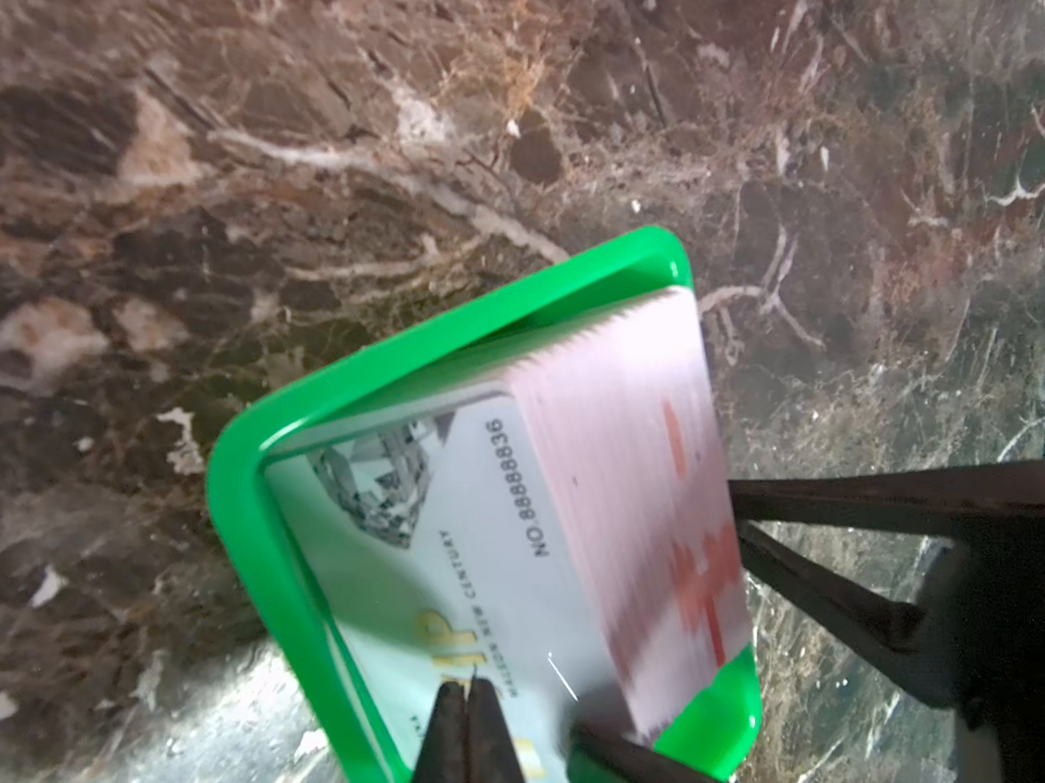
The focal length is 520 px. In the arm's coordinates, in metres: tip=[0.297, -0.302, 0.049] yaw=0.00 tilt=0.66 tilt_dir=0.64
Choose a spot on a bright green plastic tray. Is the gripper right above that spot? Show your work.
Bright green plastic tray: pixel (639, 264)
Where the gripper would land: (420, 671)
Offset right in the picture ≈ 0.034 m
Offset up in the picture ≈ 0.077 m
Picture right, in the arm's axes = (cos(yaw), sin(yaw)) = (cos(0.00), sin(0.00)) = (1.000, 0.000)
Picture up, in the arm's axes = (-sin(yaw), cos(yaw)) = (0.000, 1.000)
Move = offset right · picture right + offset up · picture up = 0.034 · (1.000, 0.000) + 0.077 · (0.000, 1.000) = (0.034, 0.077) m
Target = tip + move = (0.297, -0.302) + (0.034, 0.077) = (0.331, -0.225) m
Distance to move = √(0.034² + 0.077²) = 0.084 m
Lined up (within 0.02 m)? 0.084 ≥ 0.02, so no
